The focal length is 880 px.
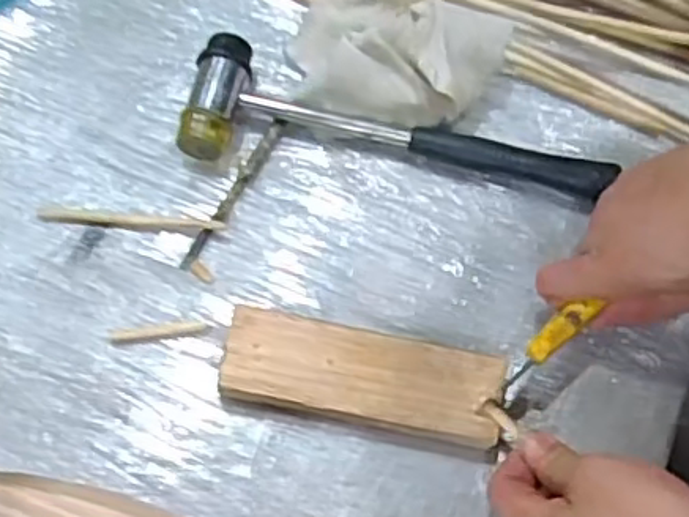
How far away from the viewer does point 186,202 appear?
0.570 metres

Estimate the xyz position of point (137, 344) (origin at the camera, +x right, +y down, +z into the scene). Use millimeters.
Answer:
(-125, 52, 529)

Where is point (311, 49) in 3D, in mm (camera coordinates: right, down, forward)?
(-22, -140, 587)

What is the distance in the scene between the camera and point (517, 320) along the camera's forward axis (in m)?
0.537

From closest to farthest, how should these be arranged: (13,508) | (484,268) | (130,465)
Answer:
(13,508)
(130,465)
(484,268)

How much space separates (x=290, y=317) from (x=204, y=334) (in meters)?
0.058

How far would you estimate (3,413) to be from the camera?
1.675 ft

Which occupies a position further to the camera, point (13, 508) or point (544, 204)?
point (544, 204)

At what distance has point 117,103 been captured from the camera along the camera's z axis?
595mm

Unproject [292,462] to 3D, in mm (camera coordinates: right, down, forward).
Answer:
(-30, 117, 502)

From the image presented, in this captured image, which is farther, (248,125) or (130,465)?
(248,125)

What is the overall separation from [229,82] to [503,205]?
0.195m

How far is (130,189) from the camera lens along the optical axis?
0.568 meters

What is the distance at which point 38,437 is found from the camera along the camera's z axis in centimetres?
50.6

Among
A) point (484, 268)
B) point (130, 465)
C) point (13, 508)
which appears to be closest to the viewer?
point (13, 508)

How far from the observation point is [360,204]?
1.861ft

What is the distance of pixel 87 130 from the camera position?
582 millimetres

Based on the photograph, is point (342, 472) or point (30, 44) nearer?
point (342, 472)

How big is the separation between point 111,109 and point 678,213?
0.366 m

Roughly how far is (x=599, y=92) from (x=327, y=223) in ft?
0.677

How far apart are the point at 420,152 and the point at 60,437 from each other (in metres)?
0.281

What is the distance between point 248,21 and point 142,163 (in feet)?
0.430

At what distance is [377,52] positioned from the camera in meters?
0.560
